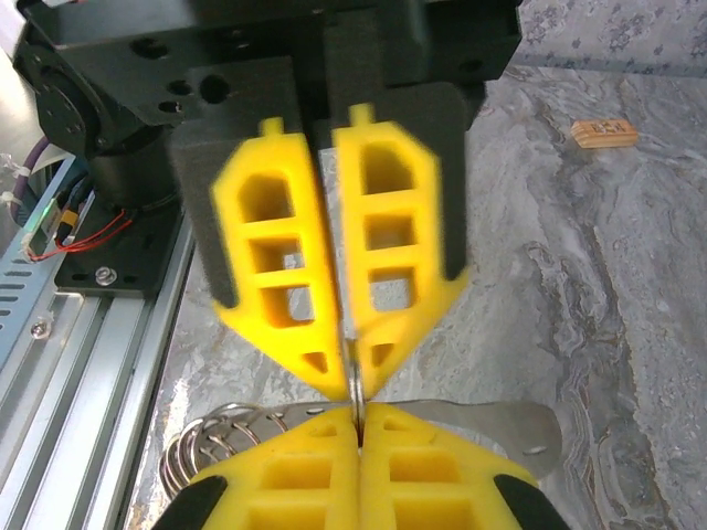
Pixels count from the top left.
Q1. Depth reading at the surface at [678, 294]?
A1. ~13.4 in

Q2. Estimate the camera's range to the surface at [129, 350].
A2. ~11.0 in

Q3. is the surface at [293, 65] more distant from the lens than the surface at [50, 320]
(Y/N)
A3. N

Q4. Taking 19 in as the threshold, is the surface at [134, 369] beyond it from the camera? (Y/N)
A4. N

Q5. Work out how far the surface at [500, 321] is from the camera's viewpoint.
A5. ~12.3 in

